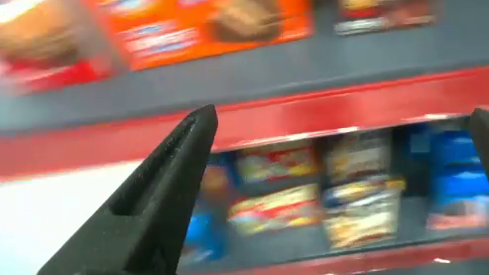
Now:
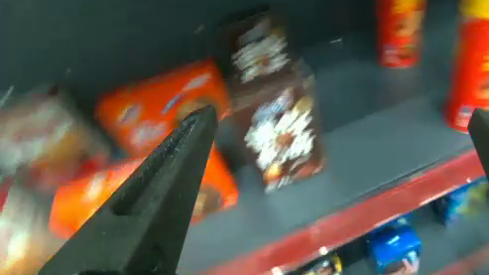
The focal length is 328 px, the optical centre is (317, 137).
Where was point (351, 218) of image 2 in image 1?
[455, 85]
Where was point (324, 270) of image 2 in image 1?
[379, 183]
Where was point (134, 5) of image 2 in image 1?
out of view
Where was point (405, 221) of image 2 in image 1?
hidden
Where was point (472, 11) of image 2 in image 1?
out of view
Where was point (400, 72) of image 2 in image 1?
out of view
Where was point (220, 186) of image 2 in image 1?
out of view
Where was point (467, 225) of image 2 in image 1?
out of view
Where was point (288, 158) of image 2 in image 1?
out of view
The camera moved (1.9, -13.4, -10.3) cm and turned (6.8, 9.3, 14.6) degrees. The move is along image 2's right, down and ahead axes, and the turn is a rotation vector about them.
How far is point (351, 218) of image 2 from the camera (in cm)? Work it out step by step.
Same point in image 1: (455, 85)
Lens distortion: small
Without the rotation = (455, 85) rotated by (-6.8, -9.3, -14.6) degrees = (383, 101)
Disparity in y = 101 − 218 = -117 px
Pixels from centre = 101 − 137 = -36 px
Depth = (focal length × move down − pixels from centre × move ahead) ÷ disparity = (328 × (-13.4) − (-36) × (-10.3)) ÷ (-117) = (-4395.2 − 370.8) ÷ (-117) = -4766 ÷ (-117) = 40.7 cm
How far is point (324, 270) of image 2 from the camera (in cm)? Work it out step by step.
Same point in image 1: (379, 183)
Lens distortion: small
Without the rotation = (379, 183) rotated by (-6.8, -9.3, -14.6) degrees = (341, 211)
Disparity in y = 211 − 270 = -59 px
Pixels from centre = 211 − 137 = 74 px
Depth = (focal length × move down − pixels from centre × move ahead) ÷ disparity = (328 × (-13.4) − 74 × (-10.3)) ÷ (-59) = (-4395.2 − (-762.2)) ÷ (-59) = -3633 ÷ (-59) = 61.6 cm
